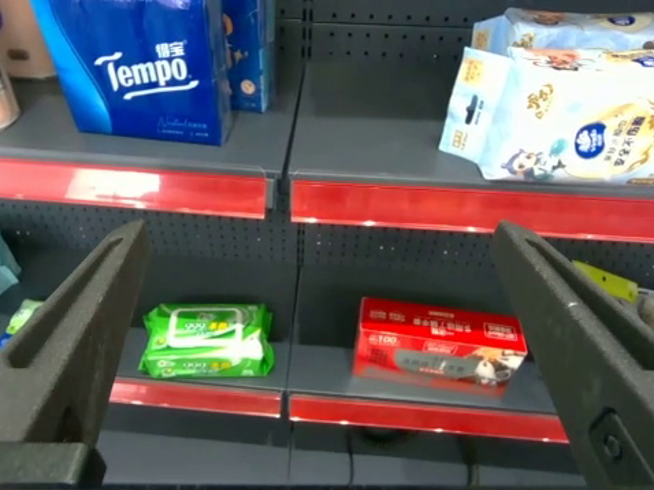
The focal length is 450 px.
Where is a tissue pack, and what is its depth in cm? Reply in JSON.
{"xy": [136, 49], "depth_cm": 39.5}
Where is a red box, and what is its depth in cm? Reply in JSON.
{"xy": [446, 348], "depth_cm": 63.6}
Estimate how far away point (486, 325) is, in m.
0.647
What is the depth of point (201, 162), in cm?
42.5
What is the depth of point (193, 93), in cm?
41.6
